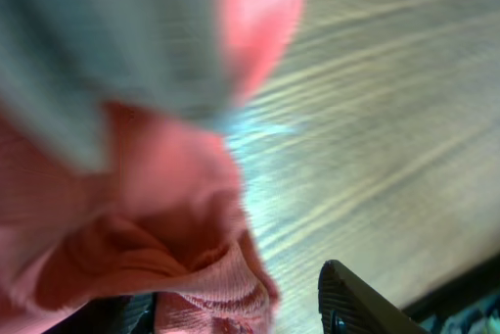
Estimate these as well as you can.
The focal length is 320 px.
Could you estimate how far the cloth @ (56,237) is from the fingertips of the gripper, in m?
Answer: ~0.076 m
